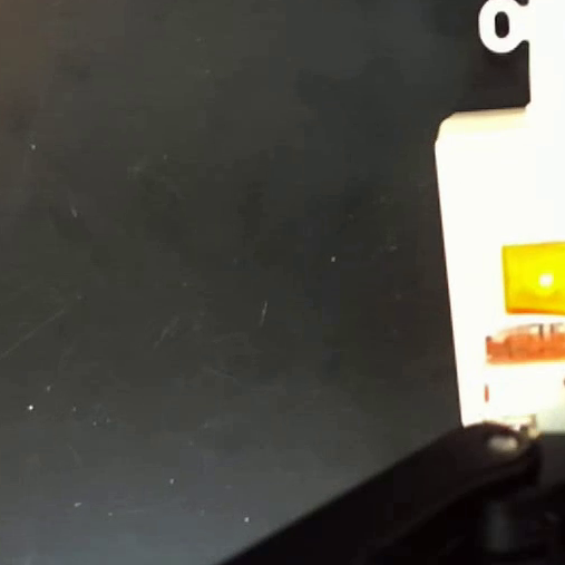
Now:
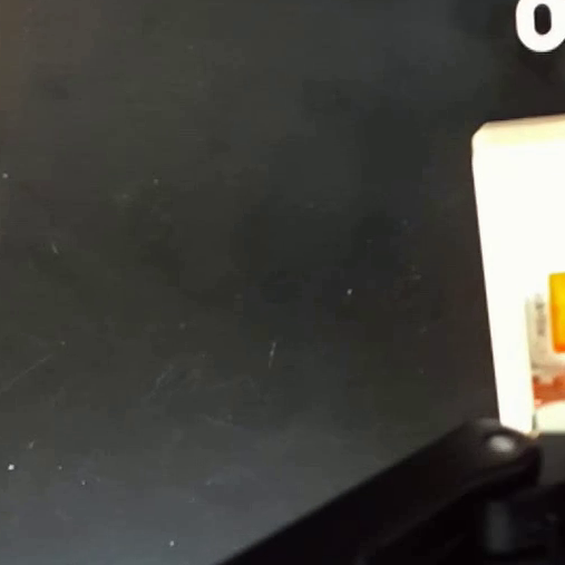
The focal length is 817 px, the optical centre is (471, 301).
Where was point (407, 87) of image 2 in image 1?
[385, 79]
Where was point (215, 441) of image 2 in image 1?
[211, 390]
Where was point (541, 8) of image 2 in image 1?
[500, 15]
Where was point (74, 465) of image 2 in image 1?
[86, 407]
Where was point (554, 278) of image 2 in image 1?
[506, 249]
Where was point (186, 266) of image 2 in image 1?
[189, 232]
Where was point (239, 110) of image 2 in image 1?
[238, 96]
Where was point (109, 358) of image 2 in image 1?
[119, 312]
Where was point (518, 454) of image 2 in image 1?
on the gripper
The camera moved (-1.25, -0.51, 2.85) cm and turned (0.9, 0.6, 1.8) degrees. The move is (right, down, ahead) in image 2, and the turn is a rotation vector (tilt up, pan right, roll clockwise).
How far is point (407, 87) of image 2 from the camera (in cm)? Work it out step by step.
Match in image 1: (385, 79)
Lens distortion: small
With the camera's turn undone = (385, 79) rotated by (-0.9, -0.6, -1.8) degrees = (370, 95)
Disparity in x = 370 - 407 = -37 px
Pixels from centre = 370 - 471 = -101 px
Depth = (focal length * move right - pixels from centre * move ahead) / disparity = (817 * (-1.25) - (-101) * 2.85) / (-37) = (-1021.25 - (-287.85)) / (-37) = -733.4 / (-37) = 19.8 cm
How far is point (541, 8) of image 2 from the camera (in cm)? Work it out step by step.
Match in image 1: (500, 15)
Lens distortion: small
With the camera's turn undone = (500, 15) rotated by (-0.9, -0.6, -1.8) degrees = (483, 29)
Disparity in x = 483 - 541 = -58 px
Pixels from centre = 483 - 471 = 12 px
Depth = (focal length * move right - pixels from centre * move ahead) / disparity = (817 * (-1.25) - 12 * 2.85) / (-58) = (-1021.25 - 34.2) / (-58) = -1055.45 / (-58) = 18.2 cm
